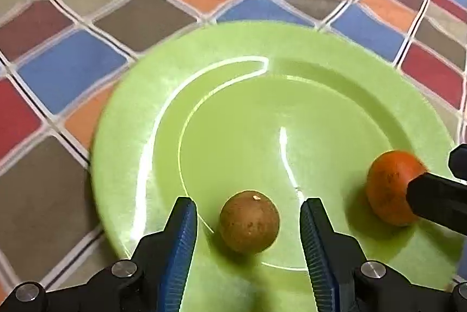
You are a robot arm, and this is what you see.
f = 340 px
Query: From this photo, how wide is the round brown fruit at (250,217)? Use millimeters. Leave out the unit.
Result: 26
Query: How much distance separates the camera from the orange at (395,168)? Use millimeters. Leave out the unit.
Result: 157
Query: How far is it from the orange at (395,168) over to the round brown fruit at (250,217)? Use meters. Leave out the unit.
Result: 0.08
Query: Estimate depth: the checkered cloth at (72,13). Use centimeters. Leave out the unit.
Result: 26
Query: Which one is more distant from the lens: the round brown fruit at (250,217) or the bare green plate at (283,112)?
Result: bare green plate
